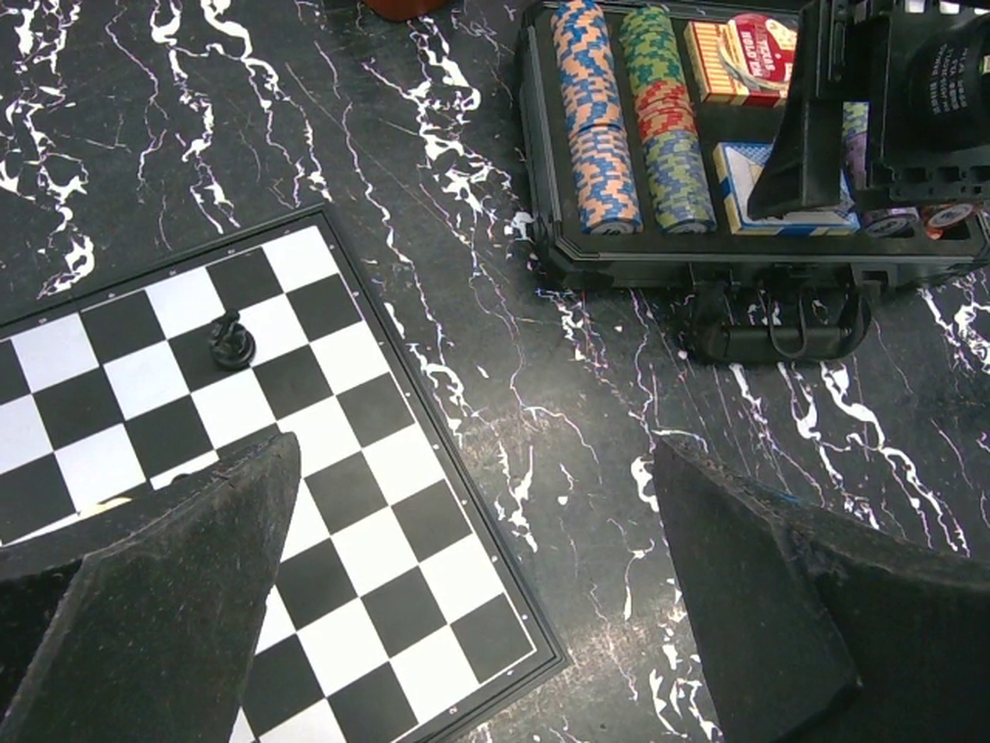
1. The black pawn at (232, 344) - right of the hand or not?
No.
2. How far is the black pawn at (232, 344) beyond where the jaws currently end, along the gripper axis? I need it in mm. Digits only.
147
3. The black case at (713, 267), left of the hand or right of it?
right
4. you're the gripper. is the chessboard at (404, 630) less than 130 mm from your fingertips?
No.
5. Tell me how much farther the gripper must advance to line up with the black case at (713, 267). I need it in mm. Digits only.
224
